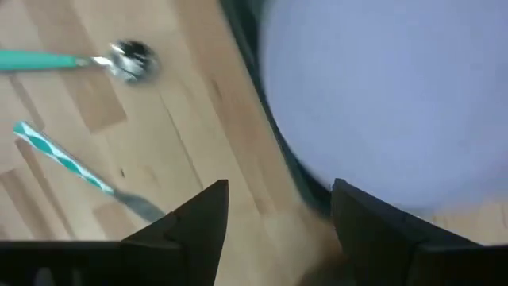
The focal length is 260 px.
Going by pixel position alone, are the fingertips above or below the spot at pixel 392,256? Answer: The fingertips appear above the spot at pixel 392,256 in the camera image.
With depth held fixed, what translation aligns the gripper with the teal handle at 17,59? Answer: Just 0.236m left and 0.046m up.
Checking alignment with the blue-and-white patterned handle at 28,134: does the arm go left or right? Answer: Left, judging by the image.
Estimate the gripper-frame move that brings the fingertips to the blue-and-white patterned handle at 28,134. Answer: Shift 0.240m left, 0.025m down and 0.149m forward.
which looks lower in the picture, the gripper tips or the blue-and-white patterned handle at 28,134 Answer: The gripper tips are lower in the picture.
